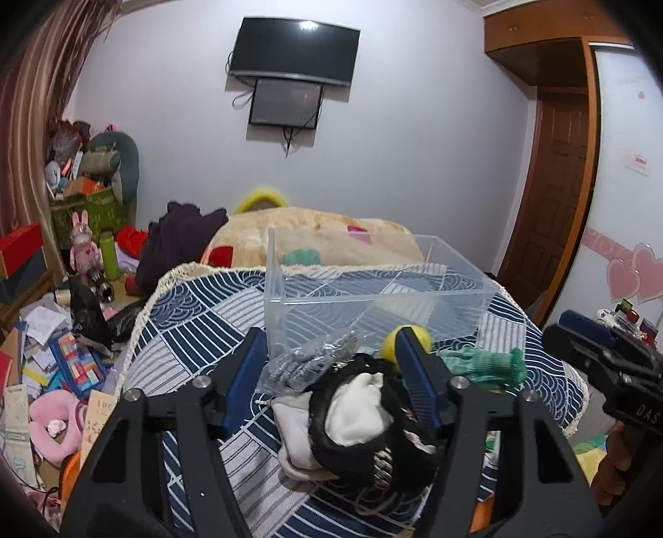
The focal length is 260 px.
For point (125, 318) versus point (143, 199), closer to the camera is point (125, 318).
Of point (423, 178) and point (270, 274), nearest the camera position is point (270, 274).
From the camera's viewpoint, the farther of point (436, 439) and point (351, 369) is point (351, 369).
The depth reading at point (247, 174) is 142.7 cm.
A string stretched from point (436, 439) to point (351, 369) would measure 11.5 cm.
